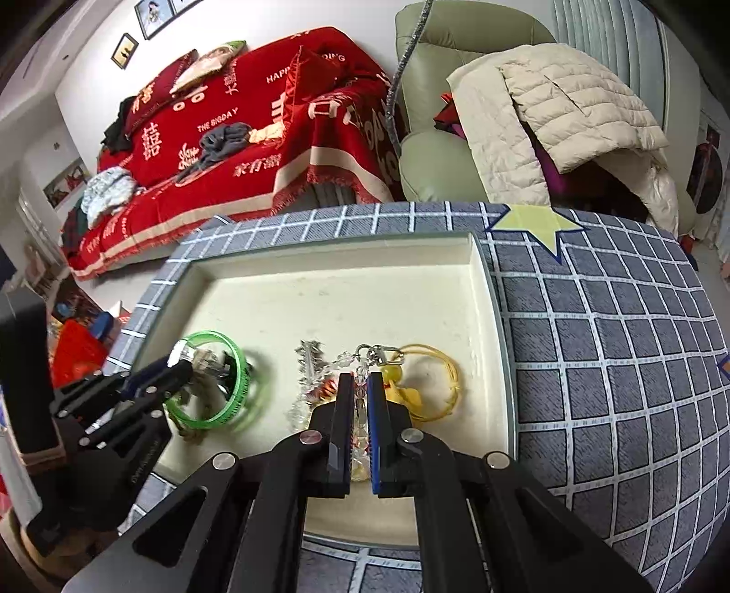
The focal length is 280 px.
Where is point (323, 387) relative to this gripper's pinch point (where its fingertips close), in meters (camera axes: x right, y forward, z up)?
(-0.023, 0.044, -0.012)

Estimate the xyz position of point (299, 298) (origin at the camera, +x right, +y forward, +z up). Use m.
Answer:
(-0.050, 0.242, 0.012)

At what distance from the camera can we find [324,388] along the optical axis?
6.79 inches

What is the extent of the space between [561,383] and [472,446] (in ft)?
0.250

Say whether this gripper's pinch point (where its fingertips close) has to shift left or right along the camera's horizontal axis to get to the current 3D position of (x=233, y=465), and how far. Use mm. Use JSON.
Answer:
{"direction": "left", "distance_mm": 34}

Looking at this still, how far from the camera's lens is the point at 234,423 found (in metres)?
0.177

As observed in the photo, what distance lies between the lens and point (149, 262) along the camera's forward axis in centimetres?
153.6

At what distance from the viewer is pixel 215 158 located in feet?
3.248

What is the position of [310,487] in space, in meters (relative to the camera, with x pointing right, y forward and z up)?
(-0.013, 0.066, -0.048)

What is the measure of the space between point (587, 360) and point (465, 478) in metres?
0.161

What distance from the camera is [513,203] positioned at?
1.306 feet

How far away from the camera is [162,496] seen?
0.477 ft

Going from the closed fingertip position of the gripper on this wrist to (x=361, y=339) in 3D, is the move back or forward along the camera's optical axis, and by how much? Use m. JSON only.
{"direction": "forward", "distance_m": 0.074}

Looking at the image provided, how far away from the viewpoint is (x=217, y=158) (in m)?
0.990

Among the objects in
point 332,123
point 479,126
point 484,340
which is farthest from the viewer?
point 332,123

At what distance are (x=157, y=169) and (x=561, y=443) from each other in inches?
86.25

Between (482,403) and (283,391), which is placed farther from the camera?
(283,391)

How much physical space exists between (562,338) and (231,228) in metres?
0.410

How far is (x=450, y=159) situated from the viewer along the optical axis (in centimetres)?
48.2

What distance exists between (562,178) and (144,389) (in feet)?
2.026

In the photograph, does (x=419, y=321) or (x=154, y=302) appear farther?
(x=154, y=302)

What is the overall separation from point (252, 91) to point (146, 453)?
5.236ft

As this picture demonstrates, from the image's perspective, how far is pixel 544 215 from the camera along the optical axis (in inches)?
9.73

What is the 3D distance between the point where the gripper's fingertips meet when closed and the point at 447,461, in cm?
6.7

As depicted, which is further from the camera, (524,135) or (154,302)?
(524,135)

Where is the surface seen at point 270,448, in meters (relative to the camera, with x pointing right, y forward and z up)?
(-0.057, 0.162, -0.089)

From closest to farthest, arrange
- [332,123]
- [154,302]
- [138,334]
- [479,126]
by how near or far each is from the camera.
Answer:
[138,334] → [154,302] → [479,126] → [332,123]
